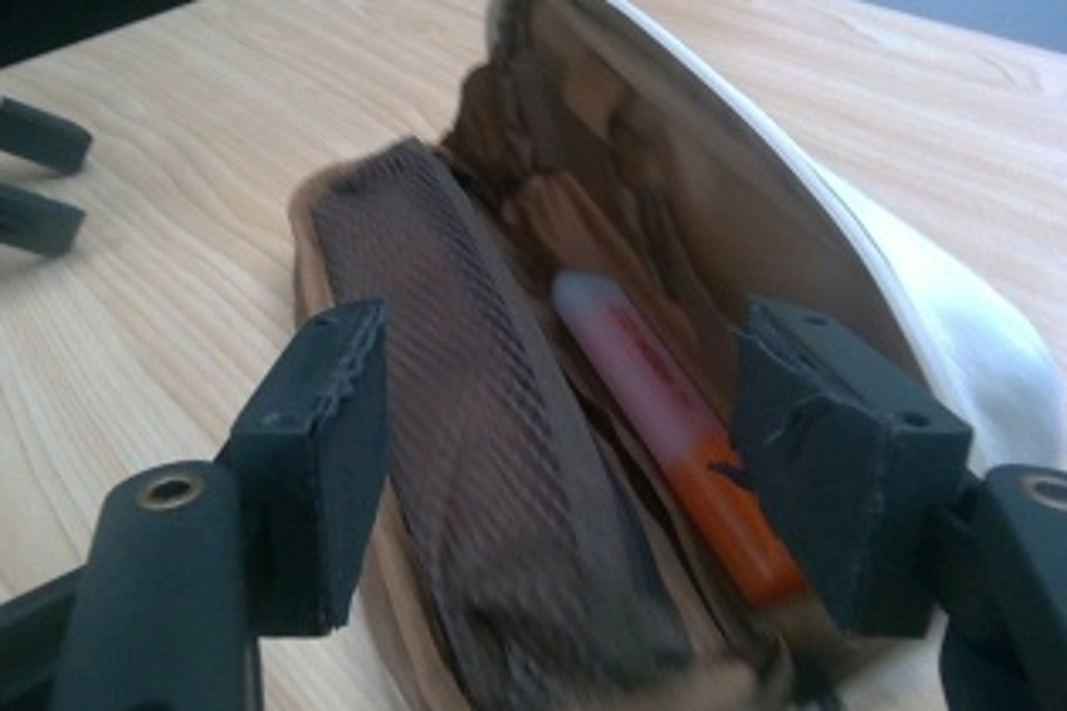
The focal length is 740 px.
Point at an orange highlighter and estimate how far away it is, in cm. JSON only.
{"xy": [672, 421], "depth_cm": 20.4}
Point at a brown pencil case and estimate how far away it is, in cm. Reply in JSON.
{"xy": [553, 607], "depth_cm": 14.4}
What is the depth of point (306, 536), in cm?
7.1
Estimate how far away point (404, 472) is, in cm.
17.8
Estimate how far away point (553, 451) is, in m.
0.164
